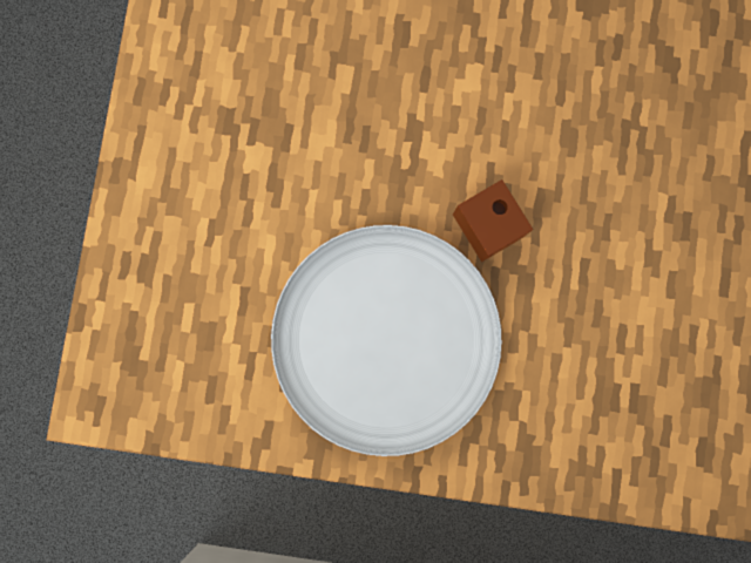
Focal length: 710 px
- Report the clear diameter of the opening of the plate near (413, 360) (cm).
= 24
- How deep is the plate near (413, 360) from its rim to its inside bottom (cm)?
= 2
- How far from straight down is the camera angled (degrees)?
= 6
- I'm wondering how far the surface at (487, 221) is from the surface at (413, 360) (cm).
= 17
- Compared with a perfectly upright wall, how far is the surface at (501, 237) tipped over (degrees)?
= 89
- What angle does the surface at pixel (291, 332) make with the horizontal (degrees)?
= 19
